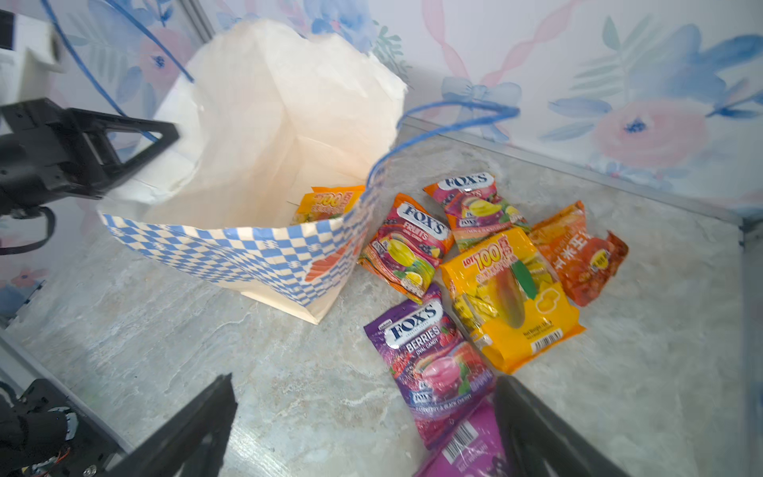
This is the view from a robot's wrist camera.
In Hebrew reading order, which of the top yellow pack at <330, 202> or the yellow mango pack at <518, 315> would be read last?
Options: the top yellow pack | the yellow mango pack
the top yellow pack
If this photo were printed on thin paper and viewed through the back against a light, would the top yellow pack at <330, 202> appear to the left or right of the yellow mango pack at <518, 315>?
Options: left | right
right
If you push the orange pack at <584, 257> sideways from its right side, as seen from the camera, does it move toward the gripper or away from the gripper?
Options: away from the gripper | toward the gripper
toward the gripper
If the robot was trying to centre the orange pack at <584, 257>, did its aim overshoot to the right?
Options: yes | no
no
